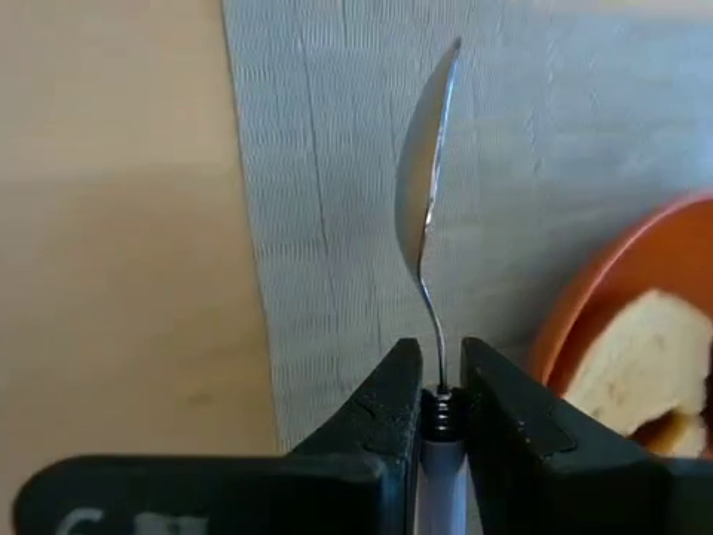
farther target (the spot at <150, 192>, the spot at <649, 232>): spot at <649, 232>
sensor-to-spot at <268, 33> distance (inches): 5
the spot at <385, 250> z distance from camera (inches): 6
camera range to the spot at <48, 459> (inches): 5
camera range to the spot at <346, 234> (inches): 6
3D distance between the spot at <649, 232> and the spot at <150, 192> (inches): 7
sensor-to-spot at <351, 306> distance (inches): 6
